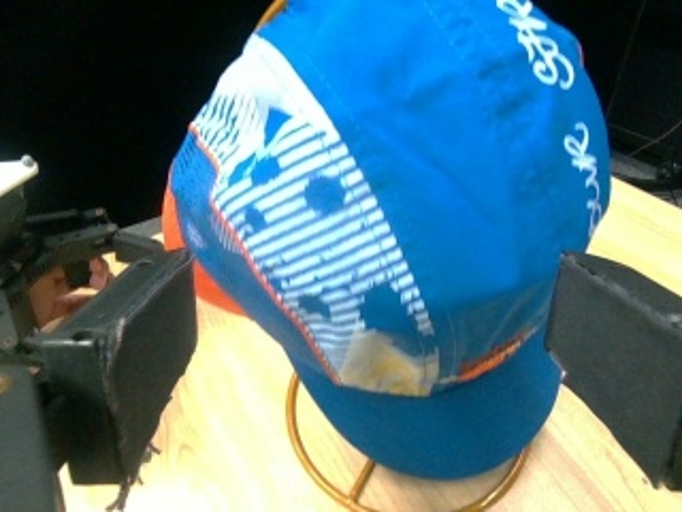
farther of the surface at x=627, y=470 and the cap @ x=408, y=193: The surface at x=627, y=470.
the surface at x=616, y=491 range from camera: 262 mm.
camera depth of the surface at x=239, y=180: 137 mm.
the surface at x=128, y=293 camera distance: 75 mm.
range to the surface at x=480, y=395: 213 mm.
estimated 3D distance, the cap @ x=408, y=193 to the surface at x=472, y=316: 43 mm.
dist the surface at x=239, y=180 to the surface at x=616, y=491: 270 mm.
